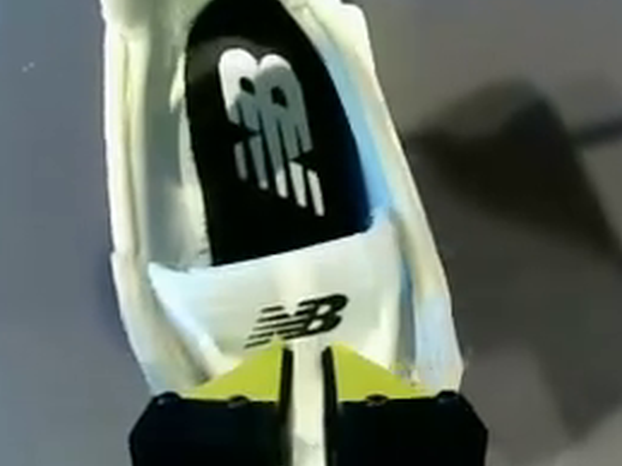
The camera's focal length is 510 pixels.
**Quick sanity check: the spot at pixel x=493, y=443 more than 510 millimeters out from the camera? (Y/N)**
N

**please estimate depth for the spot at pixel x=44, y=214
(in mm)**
Its depth is about 213 millimeters.

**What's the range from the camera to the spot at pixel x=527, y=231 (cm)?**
About 21.0 centimeters.

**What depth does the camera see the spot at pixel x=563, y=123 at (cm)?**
About 20.4 centimeters.

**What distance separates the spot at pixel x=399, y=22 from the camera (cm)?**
Maybe 20.0 centimeters.

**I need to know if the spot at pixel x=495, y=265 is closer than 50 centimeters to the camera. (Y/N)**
Y

